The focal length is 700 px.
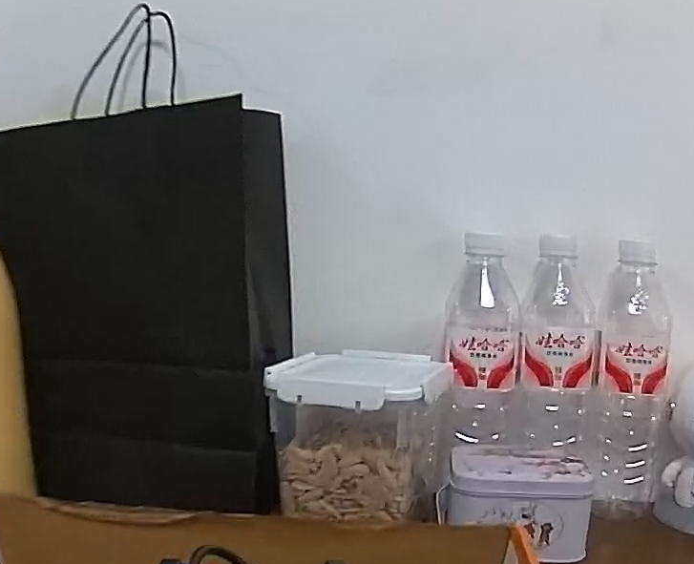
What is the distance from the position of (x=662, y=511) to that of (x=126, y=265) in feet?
1.598

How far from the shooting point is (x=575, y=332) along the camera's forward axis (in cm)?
54.3

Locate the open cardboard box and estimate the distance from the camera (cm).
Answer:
(253, 539), 37.6 cm

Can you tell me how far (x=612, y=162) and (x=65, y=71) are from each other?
1.689 ft

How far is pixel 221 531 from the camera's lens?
378 millimetres

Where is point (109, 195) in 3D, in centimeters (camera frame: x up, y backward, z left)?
(7.2, -53.7, 18.4)

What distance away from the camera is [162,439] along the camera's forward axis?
1.753 ft

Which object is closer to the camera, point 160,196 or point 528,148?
point 160,196

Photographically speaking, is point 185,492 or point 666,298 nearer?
point 185,492

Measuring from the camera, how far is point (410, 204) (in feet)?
1.990

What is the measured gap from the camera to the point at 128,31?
2.086 feet

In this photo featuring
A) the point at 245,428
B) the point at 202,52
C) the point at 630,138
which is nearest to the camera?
the point at 245,428

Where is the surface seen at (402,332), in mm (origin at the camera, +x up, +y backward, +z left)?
(-43, -615, -48)

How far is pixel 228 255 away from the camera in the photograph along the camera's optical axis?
0.510m

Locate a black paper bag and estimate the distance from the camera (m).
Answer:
(136, 303), 0.535 m

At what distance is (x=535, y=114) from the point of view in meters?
0.583

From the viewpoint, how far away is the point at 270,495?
0.537 metres

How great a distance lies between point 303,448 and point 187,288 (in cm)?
14.6

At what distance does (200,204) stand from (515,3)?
32.4 cm
